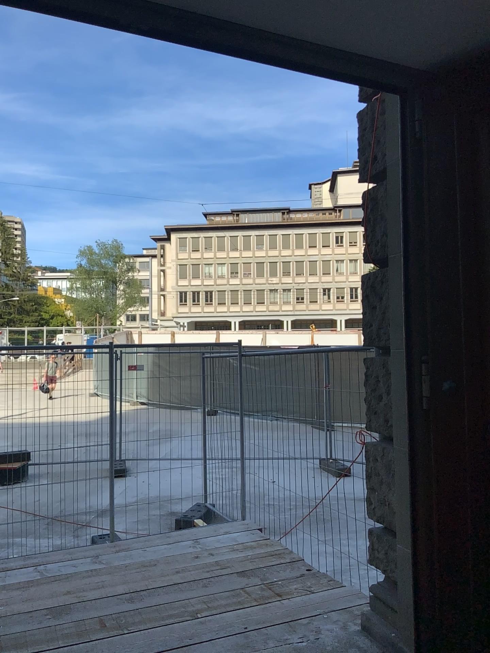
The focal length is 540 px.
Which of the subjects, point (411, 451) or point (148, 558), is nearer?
point (411, 451)

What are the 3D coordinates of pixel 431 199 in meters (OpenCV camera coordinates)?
(0.82, -0.53, 2.37)

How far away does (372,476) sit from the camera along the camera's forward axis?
3197 mm

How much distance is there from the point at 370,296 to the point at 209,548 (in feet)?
8.81

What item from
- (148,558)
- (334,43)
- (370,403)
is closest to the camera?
(334,43)

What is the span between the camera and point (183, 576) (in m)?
3.97

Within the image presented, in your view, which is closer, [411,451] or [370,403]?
[411,451]

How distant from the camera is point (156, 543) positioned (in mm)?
4832

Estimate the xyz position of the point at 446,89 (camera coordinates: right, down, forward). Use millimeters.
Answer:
(877, -997, 2355)

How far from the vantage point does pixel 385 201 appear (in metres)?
2.88

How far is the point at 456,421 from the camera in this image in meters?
2.26

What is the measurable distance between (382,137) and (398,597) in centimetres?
229

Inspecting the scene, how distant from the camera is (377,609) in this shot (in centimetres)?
310

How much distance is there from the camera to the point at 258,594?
12.1 feet

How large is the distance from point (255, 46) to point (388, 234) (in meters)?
1.14

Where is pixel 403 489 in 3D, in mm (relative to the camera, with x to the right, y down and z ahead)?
(716, 766, 2445)

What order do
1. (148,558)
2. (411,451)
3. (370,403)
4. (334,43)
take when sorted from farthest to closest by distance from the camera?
(148,558) > (370,403) > (411,451) > (334,43)

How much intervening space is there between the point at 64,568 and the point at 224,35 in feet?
12.7

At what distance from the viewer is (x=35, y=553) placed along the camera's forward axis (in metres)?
4.53

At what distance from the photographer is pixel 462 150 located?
7.43ft

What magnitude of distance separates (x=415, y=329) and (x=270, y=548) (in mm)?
2845

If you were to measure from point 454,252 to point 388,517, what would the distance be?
159 cm
